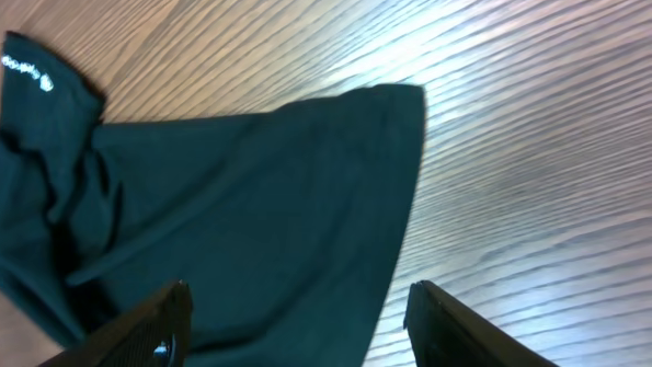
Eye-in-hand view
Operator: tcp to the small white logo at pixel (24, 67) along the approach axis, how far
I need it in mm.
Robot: 317 mm
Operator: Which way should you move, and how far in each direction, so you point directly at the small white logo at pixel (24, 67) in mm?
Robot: 298 mm to the left and 13 mm up
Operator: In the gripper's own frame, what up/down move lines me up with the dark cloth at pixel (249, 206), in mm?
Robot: 89 mm down
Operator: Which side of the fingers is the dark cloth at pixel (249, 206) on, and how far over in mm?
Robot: 44 mm to the left
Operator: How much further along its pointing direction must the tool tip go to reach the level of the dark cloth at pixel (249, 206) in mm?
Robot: 198 mm
